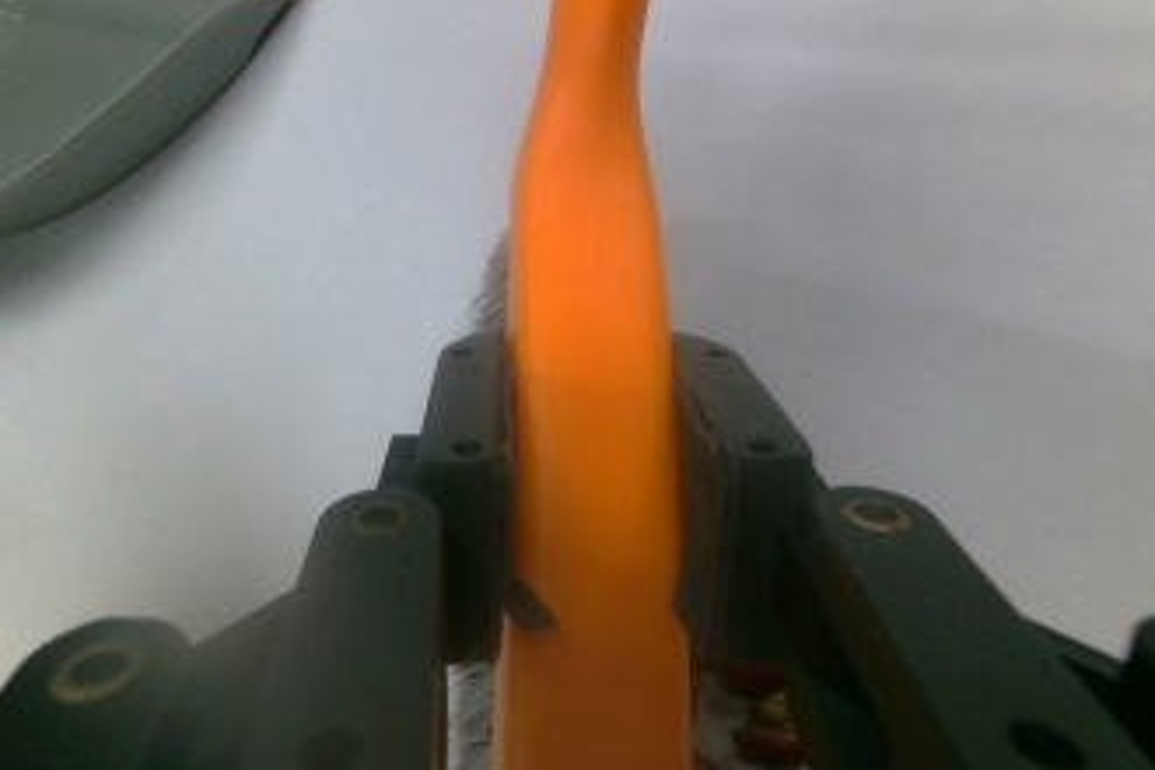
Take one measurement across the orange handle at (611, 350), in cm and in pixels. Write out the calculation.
Physical size: about 1.9 cm
Edges: (509, 350), (670, 350)
Size in the image = 670 - 509 = 161 px
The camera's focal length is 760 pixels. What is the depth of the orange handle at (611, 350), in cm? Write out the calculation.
Depth = focal length * physical size / size in the image = 760 * 1.9 / 161 = 9.0 cm
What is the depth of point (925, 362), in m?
0.14
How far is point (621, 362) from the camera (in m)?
0.09
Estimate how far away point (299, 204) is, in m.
0.21
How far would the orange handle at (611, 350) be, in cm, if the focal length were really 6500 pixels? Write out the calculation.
Depth = focal length * physical size / size in the image = 6500 * 1.9 / 161 = 76.7 cm
